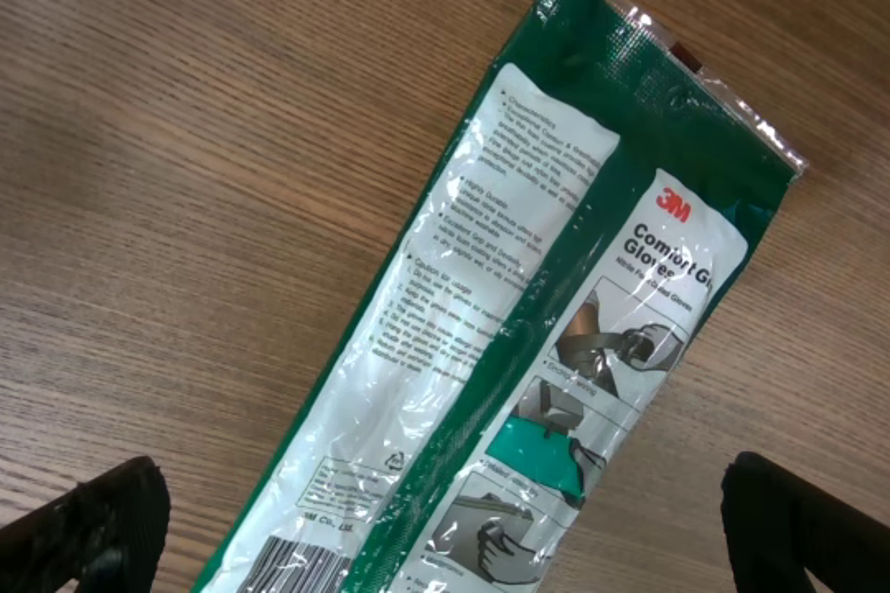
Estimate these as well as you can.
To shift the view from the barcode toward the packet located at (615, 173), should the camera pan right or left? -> right
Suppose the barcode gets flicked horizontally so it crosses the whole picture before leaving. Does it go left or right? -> right
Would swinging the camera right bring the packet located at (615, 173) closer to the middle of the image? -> yes
